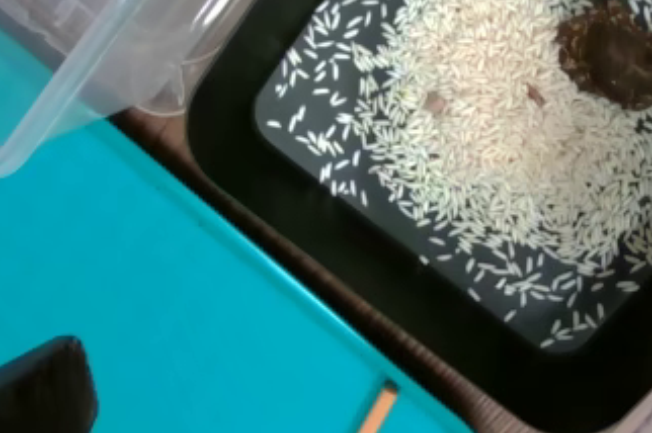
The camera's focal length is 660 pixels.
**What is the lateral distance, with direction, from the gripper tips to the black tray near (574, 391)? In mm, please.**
right by 67 millimeters

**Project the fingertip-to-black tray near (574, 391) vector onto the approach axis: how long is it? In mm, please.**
about 122 millimeters

